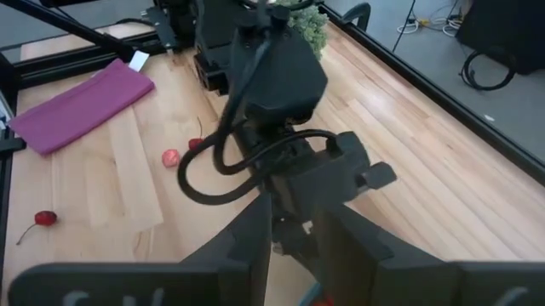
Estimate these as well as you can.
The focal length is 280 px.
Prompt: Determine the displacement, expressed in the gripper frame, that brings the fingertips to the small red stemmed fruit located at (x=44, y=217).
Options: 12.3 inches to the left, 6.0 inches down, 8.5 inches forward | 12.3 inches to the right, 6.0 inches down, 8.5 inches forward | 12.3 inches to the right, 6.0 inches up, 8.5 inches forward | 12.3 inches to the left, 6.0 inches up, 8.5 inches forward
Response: 12.3 inches to the left, 6.0 inches down, 8.5 inches forward

